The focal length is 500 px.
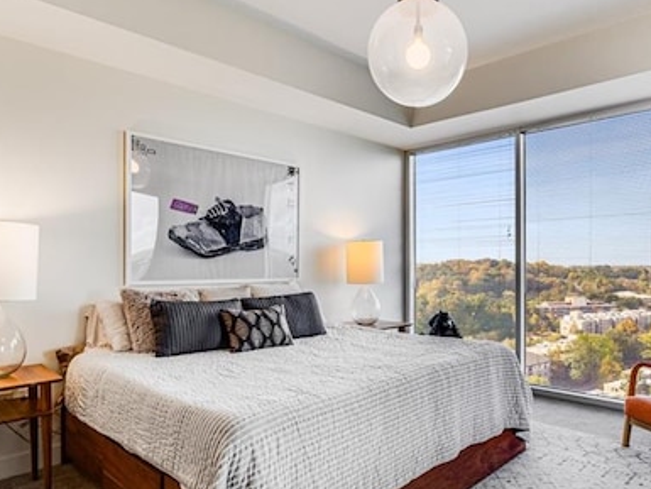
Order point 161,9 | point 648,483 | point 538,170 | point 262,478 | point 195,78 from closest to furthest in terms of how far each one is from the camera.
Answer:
point 262,478 < point 648,483 < point 161,9 < point 195,78 < point 538,170

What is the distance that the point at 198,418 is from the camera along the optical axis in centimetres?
191

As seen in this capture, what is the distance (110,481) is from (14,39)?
258 centimetres

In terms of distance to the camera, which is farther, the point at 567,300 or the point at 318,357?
the point at 567,300

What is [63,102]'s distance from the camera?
11.2ft

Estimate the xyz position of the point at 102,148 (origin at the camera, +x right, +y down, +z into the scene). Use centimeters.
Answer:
(-144, -63, 356)

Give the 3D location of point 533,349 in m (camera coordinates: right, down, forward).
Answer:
(2.01, 1.01, 4.48)

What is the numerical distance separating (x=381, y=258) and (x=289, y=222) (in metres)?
0.93

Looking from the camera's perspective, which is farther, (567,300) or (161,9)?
(567,300)

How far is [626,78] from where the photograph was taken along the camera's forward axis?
10.9ft

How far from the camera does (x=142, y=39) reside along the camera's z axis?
316 cm

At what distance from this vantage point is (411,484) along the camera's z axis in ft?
7.21

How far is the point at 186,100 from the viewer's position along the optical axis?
156 inches

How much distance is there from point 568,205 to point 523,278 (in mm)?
814

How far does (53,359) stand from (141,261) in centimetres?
81

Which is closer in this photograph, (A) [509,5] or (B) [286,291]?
(A) [509,5]

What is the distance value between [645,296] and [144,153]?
4005 millimetres

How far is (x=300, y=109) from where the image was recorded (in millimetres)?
4345

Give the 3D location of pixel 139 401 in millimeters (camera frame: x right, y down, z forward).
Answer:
(-809, 707, 2316)

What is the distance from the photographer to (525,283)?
4.58 m

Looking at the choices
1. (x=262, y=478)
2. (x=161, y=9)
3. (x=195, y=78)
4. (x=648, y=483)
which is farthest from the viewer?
(x=195, y=78)

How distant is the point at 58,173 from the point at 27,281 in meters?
0.85

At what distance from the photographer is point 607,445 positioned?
9.93 ft
